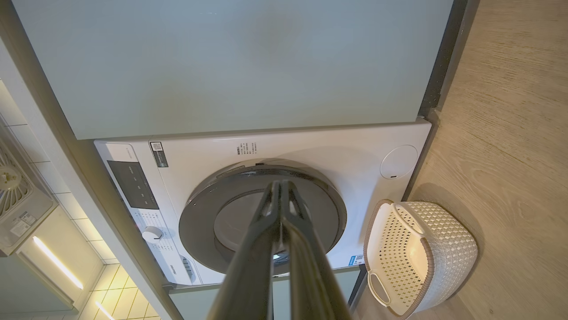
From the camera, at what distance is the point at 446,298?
53.0 centimetres

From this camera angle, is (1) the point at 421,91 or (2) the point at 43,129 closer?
(2) the point at 43,129

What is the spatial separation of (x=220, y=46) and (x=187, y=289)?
2.770 ft

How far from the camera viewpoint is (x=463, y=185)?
0.511 m

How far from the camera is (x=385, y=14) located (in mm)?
410

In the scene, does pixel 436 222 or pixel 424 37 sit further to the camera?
pixel 436 222

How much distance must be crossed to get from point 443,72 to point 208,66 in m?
0.534

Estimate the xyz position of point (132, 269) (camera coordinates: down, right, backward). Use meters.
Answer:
(0.325, -0.448, -0.630)

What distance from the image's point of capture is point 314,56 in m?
0.431

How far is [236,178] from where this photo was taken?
1.632ft

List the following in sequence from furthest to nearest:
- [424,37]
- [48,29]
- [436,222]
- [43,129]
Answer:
[436,222], [424,37], [43,129], [48,29]

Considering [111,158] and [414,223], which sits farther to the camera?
[414,223]

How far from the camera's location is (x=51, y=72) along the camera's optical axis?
361mm

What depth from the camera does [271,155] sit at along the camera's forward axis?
21.24 inches

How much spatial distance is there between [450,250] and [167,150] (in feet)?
2.123

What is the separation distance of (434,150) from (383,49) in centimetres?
33.0

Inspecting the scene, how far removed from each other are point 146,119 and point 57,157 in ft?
0.616

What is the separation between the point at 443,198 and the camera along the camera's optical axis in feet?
1.873

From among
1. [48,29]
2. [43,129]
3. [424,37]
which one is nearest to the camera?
[48,29]

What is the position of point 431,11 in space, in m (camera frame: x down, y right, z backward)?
(-0.296, 0.298, -0.418)

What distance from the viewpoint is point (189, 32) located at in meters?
0.378

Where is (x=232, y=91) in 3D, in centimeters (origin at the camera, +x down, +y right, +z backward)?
(-13.9, -10.2, -44.3)

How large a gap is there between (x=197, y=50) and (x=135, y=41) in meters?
0.104
